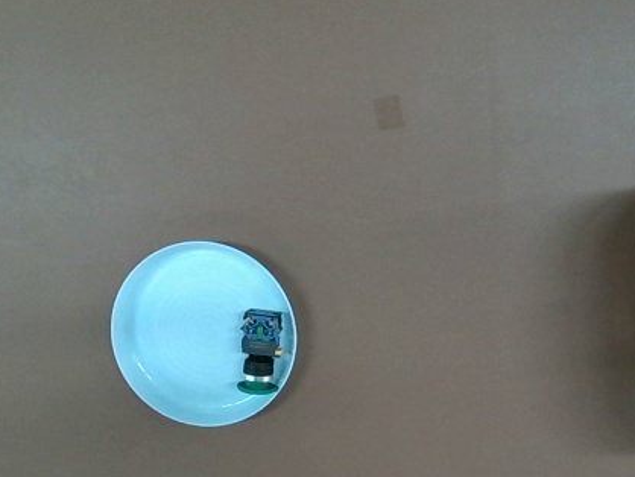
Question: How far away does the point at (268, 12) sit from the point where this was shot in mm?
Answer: around 558mm

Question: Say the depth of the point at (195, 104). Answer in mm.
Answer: around 572mm

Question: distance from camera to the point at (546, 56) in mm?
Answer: around 533mm

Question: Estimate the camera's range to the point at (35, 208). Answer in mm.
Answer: around 598mm

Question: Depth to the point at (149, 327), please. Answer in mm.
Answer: around 591mm

